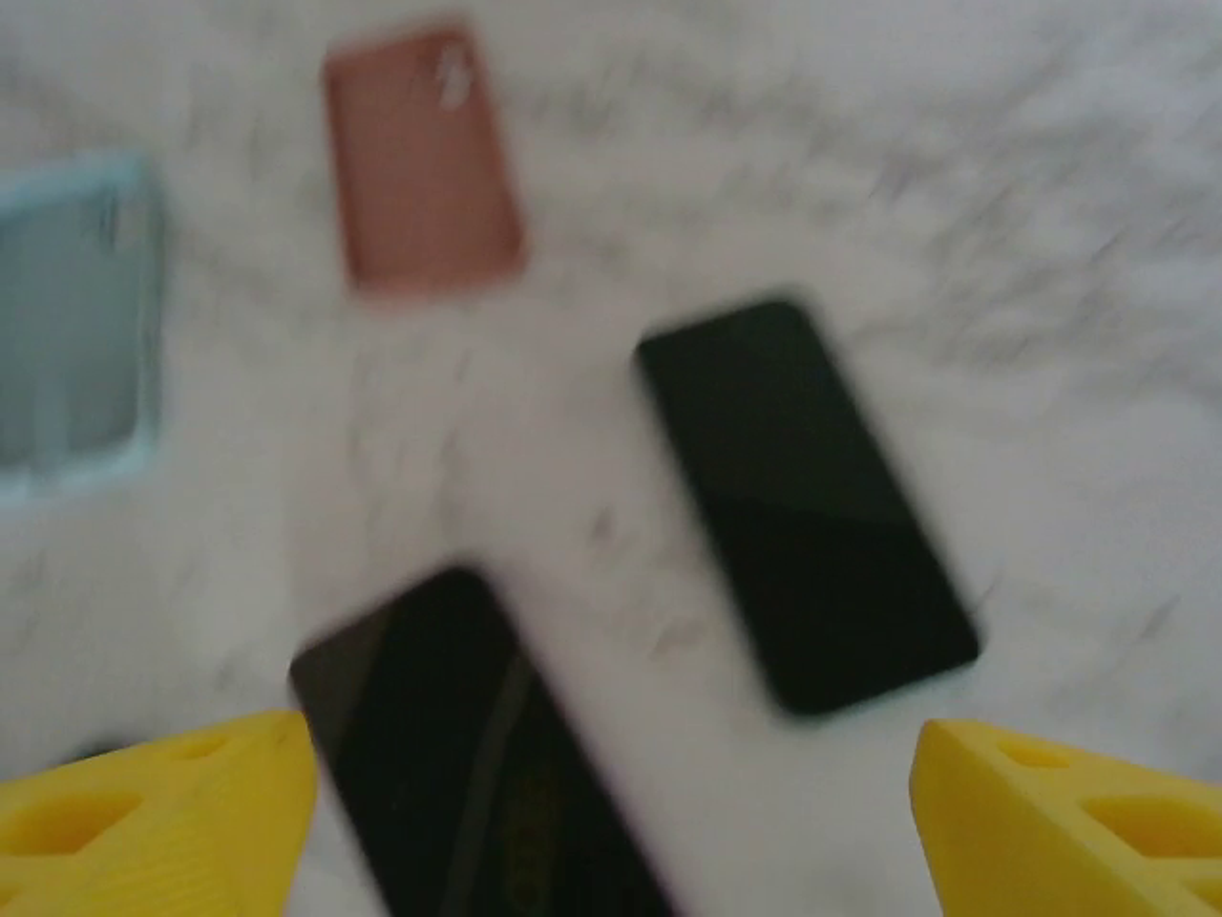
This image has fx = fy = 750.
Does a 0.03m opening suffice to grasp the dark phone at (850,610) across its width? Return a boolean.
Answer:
false
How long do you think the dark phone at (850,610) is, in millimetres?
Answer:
140mm
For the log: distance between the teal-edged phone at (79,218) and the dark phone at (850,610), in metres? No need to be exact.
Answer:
0.35m
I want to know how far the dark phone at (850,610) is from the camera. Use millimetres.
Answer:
233mm
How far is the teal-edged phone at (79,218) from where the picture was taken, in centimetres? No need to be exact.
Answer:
32cm
